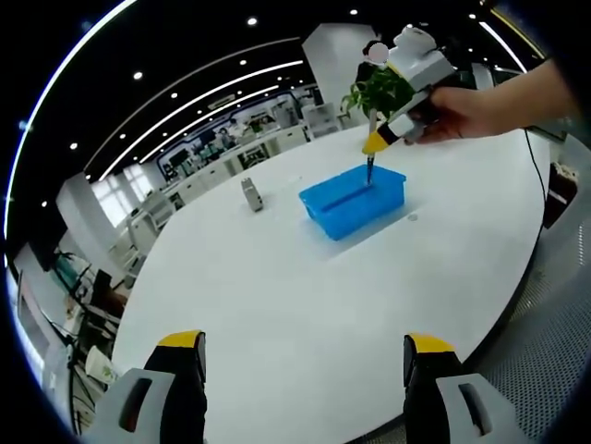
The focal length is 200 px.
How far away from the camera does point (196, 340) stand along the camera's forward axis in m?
0.08

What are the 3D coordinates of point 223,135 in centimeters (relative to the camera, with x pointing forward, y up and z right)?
(439.3, 284.5, -227.4)

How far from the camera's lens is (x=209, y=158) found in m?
4.54

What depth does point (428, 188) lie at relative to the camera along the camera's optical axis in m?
0.33

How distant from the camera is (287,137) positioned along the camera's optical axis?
8.029 ft

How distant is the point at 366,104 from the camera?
23.22 inches

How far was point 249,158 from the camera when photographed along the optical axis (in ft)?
14.81

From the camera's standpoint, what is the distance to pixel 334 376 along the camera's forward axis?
154 millimetres

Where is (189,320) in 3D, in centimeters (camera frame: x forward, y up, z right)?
(26.9, -13.7, -19.9)

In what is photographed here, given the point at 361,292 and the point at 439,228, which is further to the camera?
the point at 439,228

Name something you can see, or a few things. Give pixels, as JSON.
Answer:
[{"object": "container", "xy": [352, 199]}]

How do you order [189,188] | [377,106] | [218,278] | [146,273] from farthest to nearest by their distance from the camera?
1. [189,188]
2. [377,106]
3. [146,273]
4. [218,278]

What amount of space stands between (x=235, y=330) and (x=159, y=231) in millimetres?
3038

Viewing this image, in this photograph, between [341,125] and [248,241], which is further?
[341,125]

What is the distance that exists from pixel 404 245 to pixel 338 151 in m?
0.58

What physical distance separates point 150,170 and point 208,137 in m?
2.11

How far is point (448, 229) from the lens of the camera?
0.781 feet

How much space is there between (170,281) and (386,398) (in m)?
0.49
